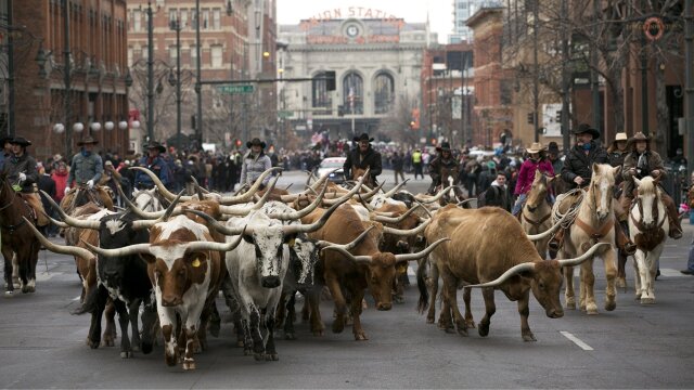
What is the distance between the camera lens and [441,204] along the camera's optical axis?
81.5 ft

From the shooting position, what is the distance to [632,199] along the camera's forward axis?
884 inches

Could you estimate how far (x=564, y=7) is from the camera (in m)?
48.2

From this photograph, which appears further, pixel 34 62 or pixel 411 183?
pixel 411 183

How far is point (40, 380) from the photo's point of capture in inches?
556

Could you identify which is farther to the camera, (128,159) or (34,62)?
(34,62)

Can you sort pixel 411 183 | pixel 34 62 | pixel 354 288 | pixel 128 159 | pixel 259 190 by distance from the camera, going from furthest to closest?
pixel 411 183 → pixel 34 62 → pixel 128 159 → pixel 259 190 → pixel 354 288

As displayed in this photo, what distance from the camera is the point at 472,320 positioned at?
705 inches

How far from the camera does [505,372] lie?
1430 cm

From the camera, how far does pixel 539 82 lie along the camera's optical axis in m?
60.4

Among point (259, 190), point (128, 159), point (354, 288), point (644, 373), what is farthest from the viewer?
point (128, 159)

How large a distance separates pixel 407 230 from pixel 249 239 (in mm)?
5449

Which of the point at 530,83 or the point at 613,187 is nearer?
the point at 613,187

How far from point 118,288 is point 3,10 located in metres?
45.0

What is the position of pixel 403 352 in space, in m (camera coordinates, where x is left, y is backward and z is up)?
(-0.56, -15.75, -1.55)

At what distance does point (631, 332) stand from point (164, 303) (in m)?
5.65

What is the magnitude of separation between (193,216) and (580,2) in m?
33.9

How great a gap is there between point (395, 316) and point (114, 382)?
5.84m

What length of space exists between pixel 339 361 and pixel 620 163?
395 inches

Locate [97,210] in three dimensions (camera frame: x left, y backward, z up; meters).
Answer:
(3.05, -19.52, -0.19)

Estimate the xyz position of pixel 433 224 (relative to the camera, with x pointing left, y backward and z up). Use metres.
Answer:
(-0.98, -18.22, -0.34)

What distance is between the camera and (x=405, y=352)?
15.8 meters

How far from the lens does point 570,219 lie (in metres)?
20.3
